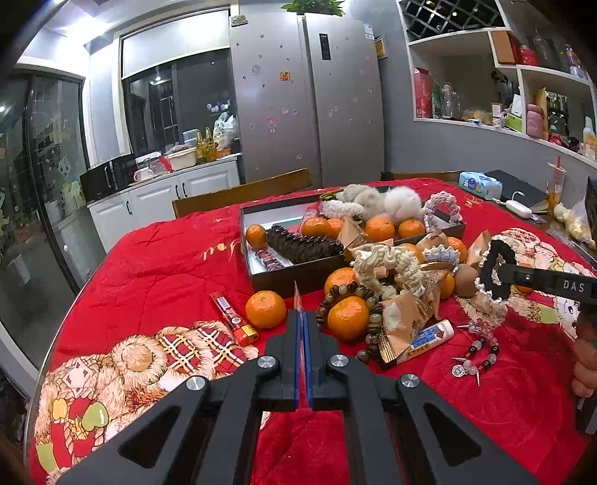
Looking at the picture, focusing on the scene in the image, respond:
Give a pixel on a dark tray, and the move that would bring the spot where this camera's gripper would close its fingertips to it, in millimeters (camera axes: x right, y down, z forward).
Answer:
(284, 276), offset (-15, -14, 97)

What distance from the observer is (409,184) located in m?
0.583

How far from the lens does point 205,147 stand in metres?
1.455

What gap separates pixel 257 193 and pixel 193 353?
0.693 m

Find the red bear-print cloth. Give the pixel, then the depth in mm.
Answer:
(157, 269), 305 mm

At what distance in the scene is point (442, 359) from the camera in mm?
153

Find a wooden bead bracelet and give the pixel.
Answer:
(349,293)

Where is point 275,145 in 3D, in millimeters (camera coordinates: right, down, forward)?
(-133, -614, 1158)

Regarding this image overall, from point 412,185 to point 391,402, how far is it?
64.1 centimetres

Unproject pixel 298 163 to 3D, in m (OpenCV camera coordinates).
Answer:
(-0.005, -0.535, 1.239)

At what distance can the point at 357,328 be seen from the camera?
17.5 cm

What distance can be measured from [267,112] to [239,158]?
53.2 cm

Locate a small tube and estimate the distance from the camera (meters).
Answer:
[425,341], 0.162 meters

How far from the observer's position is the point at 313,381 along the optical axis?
0.071m

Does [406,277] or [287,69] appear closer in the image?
[406,277]

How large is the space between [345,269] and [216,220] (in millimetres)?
337

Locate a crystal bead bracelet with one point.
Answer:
(480,349)

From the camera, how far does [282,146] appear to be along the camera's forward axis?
1.172 metres

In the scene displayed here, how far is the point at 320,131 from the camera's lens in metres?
1.174

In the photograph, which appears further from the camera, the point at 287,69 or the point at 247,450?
the point at 287,69

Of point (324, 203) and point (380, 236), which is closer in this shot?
point (380, 236)

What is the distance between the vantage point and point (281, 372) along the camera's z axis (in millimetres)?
77

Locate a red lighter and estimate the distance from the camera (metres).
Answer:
[235, 319], 0.208 metres
